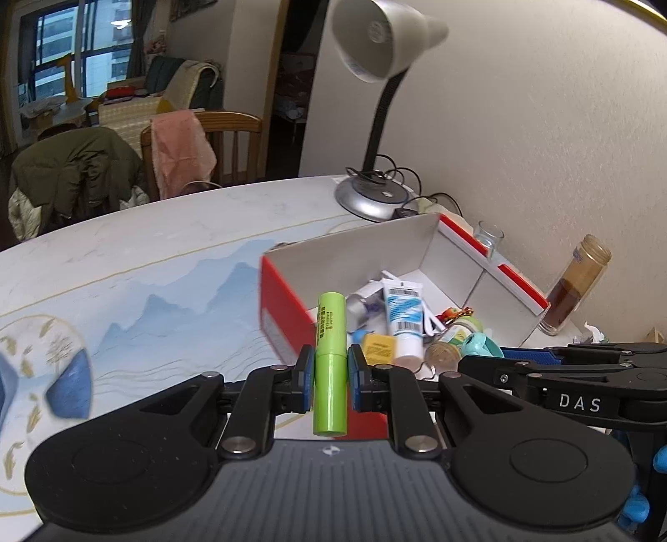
Range to point 108,260? Give it in m.
=> about 0.385 metres
For this image, determine the depth of point 161,84. Give it in m.
=> about 2.255 metres
What distance separates point 292,430 from the camera? Give it in m.
=> about 0.273 metres
What is the depth value of point 455,377? Give it in m.
=> about 0.093 metres
What is the depth value of point 383,83? Give it in m.
=> about 0.763 metres
How much distance separates the camera from point 475,66? Give it in m.
=> about 0.539 metres
For the log: distance between point 161,84 and point 455,377? Give it in m.
=> about 3.332 metres
How far is point 108,260 from point 475,66? Give it in m.
=> about 0.823 metres
